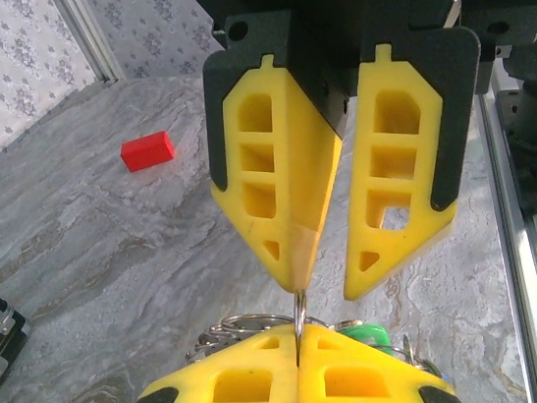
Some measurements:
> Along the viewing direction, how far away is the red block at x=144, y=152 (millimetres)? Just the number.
495
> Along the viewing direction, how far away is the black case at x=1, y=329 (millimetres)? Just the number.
306
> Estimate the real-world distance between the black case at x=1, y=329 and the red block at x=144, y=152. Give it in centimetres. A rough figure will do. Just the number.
26
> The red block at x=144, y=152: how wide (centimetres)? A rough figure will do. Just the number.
4
